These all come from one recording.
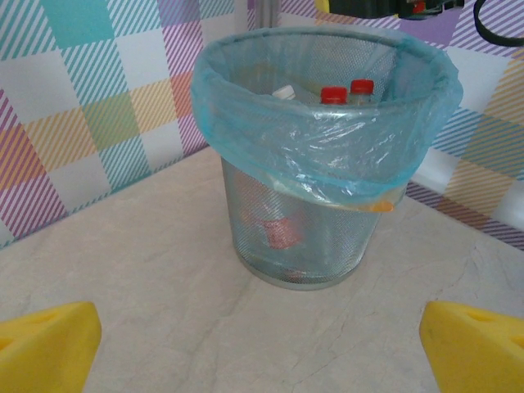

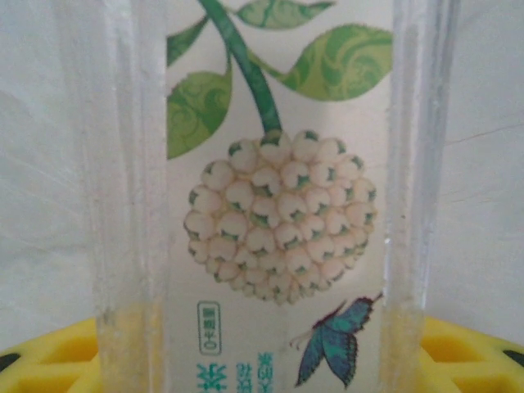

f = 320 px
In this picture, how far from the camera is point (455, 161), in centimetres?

approx. 17.2 centimeters

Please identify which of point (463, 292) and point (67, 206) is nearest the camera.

point (67, 206)

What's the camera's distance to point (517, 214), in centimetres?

approx. 18.0 centimeters

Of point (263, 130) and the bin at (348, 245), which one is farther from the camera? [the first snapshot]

the bin at (348, 245)

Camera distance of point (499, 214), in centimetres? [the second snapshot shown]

approx. 17.8 centimeters

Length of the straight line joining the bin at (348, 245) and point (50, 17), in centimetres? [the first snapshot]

approx. 50.7 centimeters

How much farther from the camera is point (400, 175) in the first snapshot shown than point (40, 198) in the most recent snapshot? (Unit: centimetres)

16.6 centimeters

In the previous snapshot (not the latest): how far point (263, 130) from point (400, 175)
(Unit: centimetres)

approx. 13.9 centimeters

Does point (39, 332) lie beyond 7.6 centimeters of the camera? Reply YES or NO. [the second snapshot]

YES

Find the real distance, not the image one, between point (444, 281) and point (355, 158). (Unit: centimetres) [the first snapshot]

approx. 30.6 centimeters

